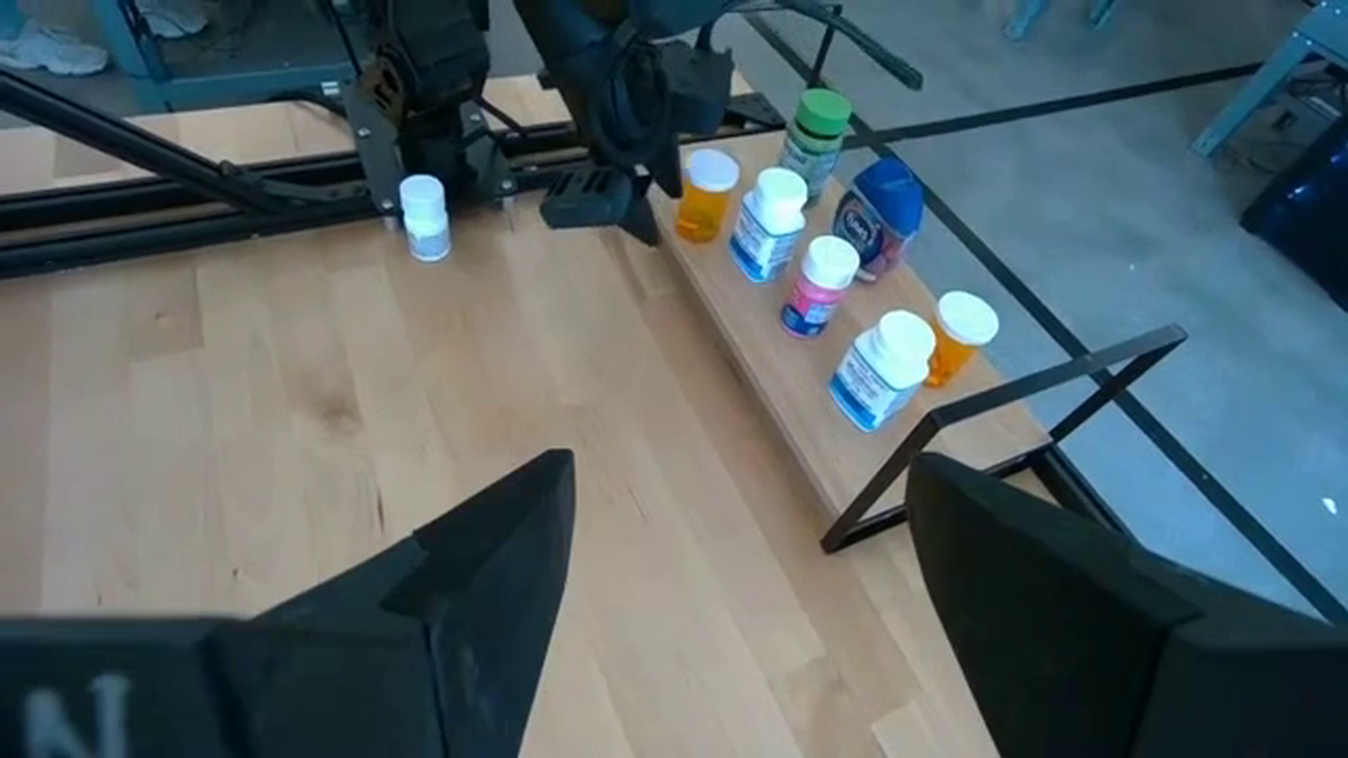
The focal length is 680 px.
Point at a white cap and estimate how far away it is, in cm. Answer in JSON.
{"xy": [965, 316], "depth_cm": 49.9}
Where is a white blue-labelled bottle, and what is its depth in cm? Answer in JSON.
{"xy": [769, 224], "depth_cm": 53.0}
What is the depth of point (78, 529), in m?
0.417
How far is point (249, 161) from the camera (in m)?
0.634
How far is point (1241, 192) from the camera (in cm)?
254.4
